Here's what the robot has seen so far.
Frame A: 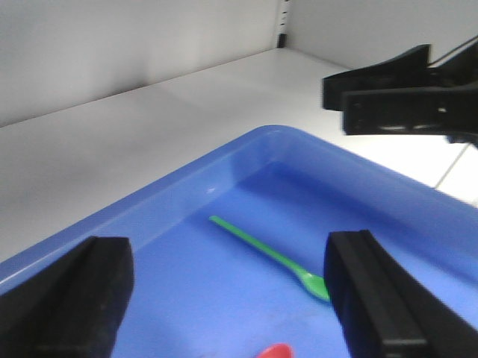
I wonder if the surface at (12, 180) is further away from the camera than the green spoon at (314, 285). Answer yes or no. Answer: yes
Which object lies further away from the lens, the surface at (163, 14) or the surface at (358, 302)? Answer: the surface at (163, 14)
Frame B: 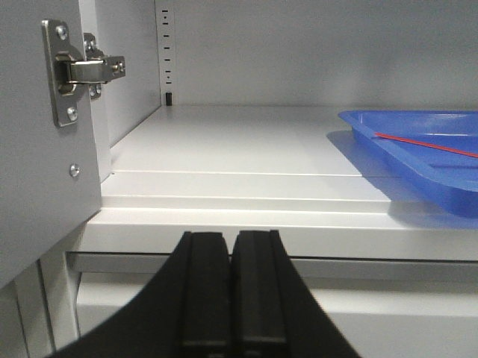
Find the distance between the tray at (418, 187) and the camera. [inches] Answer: 10.5 inches
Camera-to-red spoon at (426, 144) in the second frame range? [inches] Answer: 15.9 inches
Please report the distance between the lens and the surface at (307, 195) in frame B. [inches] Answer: 11.2 inches
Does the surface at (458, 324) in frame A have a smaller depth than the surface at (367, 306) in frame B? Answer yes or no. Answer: yes
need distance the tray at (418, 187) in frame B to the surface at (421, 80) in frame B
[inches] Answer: 18.5 inches
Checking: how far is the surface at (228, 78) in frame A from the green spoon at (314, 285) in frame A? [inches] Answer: 15.4 inches
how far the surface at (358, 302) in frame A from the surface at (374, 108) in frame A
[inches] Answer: 4.3 inches
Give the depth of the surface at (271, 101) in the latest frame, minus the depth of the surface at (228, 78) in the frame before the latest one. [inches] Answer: 4.1 inches
